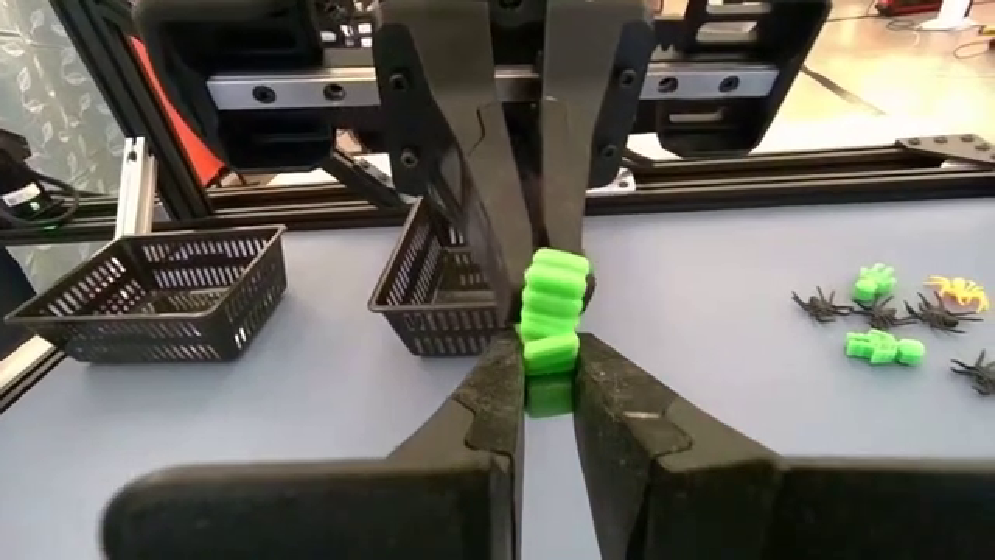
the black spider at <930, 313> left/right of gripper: right
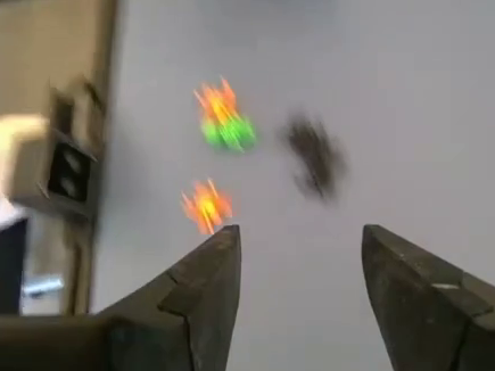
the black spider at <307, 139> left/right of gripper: right
